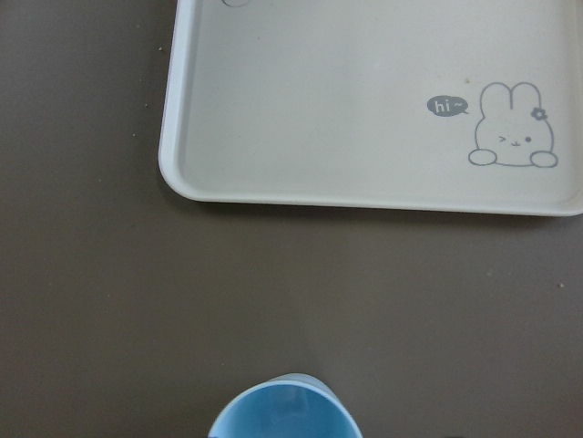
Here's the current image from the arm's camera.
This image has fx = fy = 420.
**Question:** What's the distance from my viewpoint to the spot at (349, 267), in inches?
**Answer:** 11.3 inches.

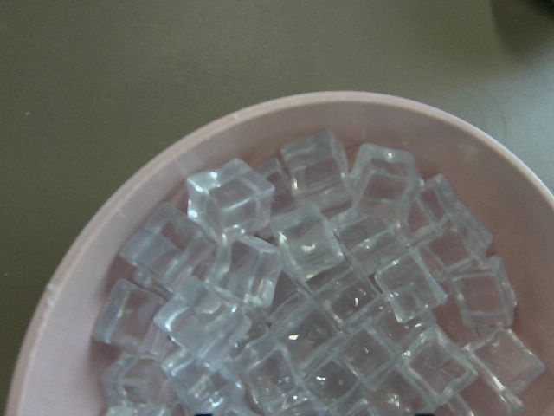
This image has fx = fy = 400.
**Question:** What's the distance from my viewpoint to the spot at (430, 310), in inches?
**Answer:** 7.0 inches.

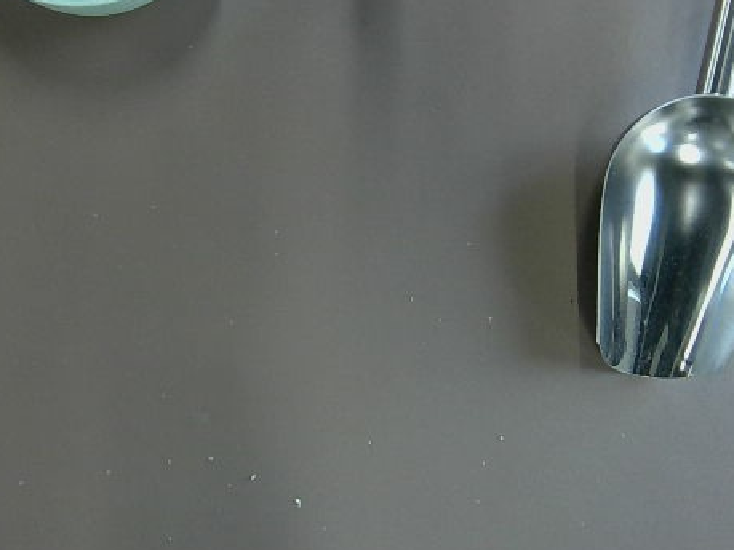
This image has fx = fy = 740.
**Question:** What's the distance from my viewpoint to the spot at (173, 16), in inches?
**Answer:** 15.9 inches.

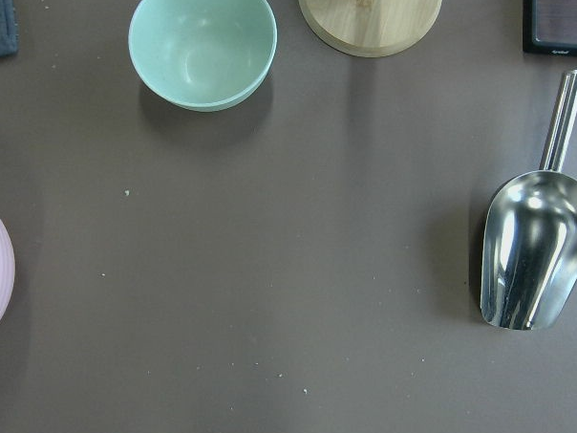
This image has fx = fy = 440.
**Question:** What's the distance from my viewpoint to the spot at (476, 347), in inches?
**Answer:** 16.3 inches.

